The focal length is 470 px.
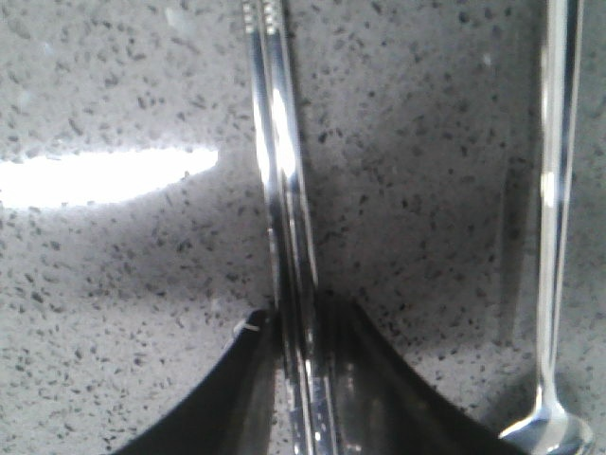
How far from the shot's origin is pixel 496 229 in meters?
0.119

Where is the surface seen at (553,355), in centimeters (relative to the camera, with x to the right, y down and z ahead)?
(7.2, 3.9, 13.3)

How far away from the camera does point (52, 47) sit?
0.324 ft

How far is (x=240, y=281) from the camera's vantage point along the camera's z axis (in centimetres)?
12.0

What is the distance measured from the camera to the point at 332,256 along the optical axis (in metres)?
0.119

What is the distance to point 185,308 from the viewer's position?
12.2 centimetres

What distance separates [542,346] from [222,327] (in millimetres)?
90

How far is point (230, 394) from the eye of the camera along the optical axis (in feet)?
0.253

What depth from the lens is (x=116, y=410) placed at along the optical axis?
0.431 feet

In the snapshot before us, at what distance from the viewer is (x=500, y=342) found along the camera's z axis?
13.1cm

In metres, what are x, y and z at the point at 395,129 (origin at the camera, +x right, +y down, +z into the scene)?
(0.022, -0.020, 0.109)

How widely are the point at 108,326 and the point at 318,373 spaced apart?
5.7cm

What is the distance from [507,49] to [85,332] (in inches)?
4.84

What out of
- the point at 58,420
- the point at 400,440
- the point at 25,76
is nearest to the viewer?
the point at 400,440

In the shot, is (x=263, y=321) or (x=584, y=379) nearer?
(x=263, y=321)

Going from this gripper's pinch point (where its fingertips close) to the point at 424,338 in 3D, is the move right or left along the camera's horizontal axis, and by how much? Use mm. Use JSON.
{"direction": "right", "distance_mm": 31}

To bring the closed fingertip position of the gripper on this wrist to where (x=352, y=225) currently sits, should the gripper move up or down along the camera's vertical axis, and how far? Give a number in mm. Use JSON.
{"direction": "up", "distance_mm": 30}

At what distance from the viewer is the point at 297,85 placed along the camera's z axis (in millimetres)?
104

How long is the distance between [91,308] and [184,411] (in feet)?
0.196

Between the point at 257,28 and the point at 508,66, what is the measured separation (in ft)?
0.186

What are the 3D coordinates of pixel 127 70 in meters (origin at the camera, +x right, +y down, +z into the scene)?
(-0.037, -0.031, 0.101)

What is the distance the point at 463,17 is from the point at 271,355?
8.4cm

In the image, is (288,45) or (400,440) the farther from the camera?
(288,45)

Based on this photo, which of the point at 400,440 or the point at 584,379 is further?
the point at 584,379

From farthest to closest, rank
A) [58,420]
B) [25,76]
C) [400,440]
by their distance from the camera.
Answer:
[58,420]
[25,76]
[400,440]

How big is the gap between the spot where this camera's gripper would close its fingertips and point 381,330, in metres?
0.022

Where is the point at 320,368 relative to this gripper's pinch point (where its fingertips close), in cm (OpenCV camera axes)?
(0.3, 1.0, 1.1)
